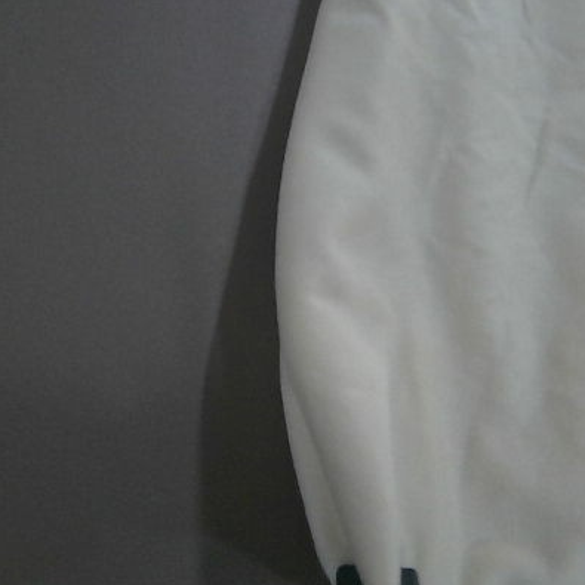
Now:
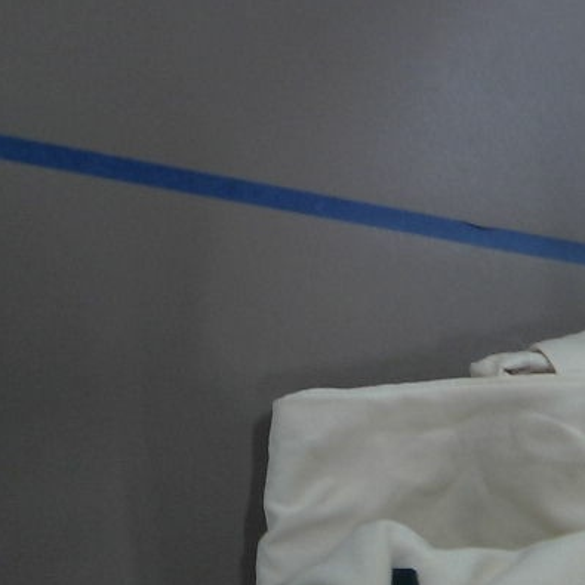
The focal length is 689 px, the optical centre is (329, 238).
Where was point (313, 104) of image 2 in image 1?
out of view
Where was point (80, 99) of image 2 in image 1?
out of view
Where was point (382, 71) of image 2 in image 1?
out of view
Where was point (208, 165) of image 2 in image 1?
out of view
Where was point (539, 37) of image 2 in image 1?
out of view
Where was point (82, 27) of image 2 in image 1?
out of view
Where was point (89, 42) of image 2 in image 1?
out of view
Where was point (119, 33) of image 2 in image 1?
out of view
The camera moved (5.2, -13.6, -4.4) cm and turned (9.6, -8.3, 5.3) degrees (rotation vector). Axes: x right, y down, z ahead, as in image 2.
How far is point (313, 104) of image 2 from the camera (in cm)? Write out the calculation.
Same point in image 1: out of view, so can't triangulate
Depth: about 30.1 cm
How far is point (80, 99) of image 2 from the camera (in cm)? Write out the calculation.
Same point in image 1: out of view, so can't triangulate
Depth: about 27.9 cm
